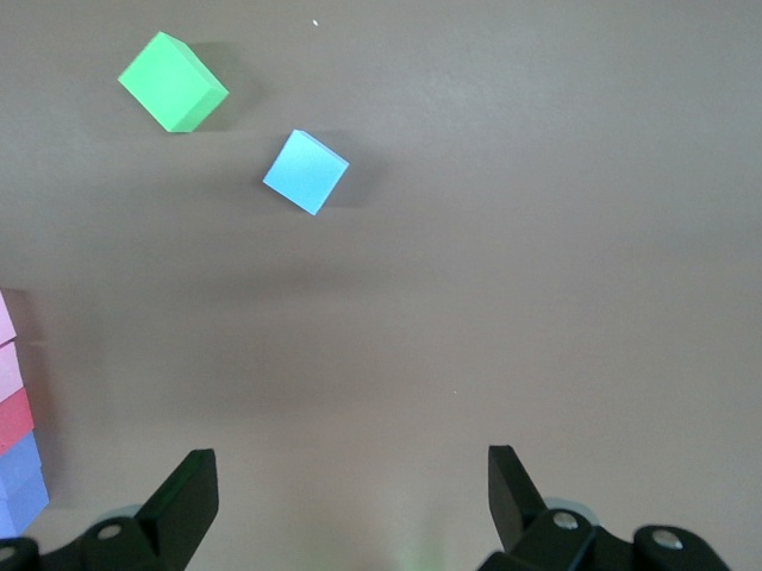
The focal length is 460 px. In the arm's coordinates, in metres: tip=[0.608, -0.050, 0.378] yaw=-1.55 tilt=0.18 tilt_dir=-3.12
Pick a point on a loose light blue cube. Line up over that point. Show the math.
Loose light blue cube: at (306, 171)
Where the gripper would land: (370, 241)
Offset right in the picture: about -0.059 m
Offset up in the picture: about 0.082 m
Picture right, in the arm's axes = (cos(yaw), sin(yaw)) = (cos(-1.55), sin(-1.55)) = (0.021, -1.000)
Picture up, in the arm's axes = (-sin(yaw), cos(yaw)) = (1.000, 0.021)
Move = offset right * picture right + offset up * picture up = -0.059 * (0.021, -1.000) + 0.082 * (1.000, 0.021) = (0.081, 0.061) m
New position = tip + move = (0.608, -0.050) + (0.081, 0.061) = (0.689, 0.011) m
Length of the move = sqrt(0.081^2 + 0.061^2) = 0.101 m
Lined up to begin with (within 0.02 m)? 0.101 >= 0.02, so no
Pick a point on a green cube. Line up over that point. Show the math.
Green cube: at (173, 81)
Where the gripper would land: (370, 241)
Offset right in the picture: about -0.176 m
Offset up in the picture: about 0.165 m
Picture right, in the arm's axes = (cos(yaw), sin(yaw)) = (cos(-1.55), sin(-1.55)) = (0.021, -1.000)
Picture up, in the arm's axes = (-sin(yaw), cos(yaw)) = (1.000, 0.021)
Move = offset right * picture right + offset up * picture up = -0.176 * (0.021, -1.000) + 0.165 * (1.000, 0.021) = (0.161, 0.179) m
New position = tip + move = (0.608, -0.050) + (0.161, 0.179) = (0.769, 0.129) m
Length of the move = sqrt(0.161^2 + 0.179^2) = 0.241 m
Lined up to begin with (within 0.02 m)? 0.241 >= 0.02, so no
